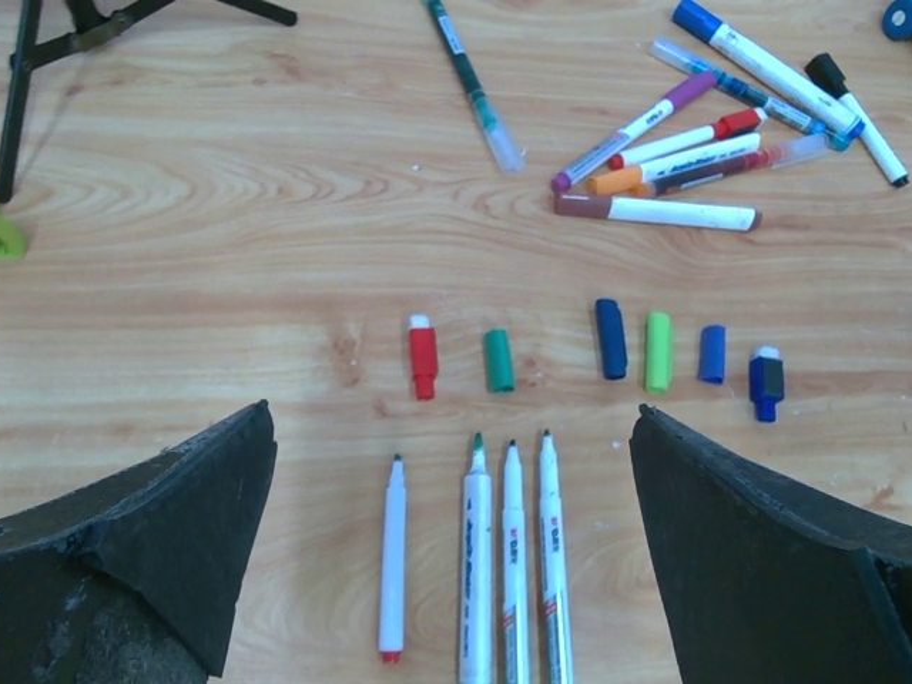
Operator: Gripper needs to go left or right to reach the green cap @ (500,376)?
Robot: My answer: right.
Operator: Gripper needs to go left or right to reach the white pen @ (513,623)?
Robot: My answer: right.
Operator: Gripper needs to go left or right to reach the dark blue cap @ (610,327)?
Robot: My answer: right.
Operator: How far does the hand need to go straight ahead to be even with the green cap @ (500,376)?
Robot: About 96 mm, forward only.
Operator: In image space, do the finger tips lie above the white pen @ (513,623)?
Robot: Yep.
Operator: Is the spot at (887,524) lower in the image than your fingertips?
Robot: Yep.
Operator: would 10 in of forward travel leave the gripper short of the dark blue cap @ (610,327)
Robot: Nope
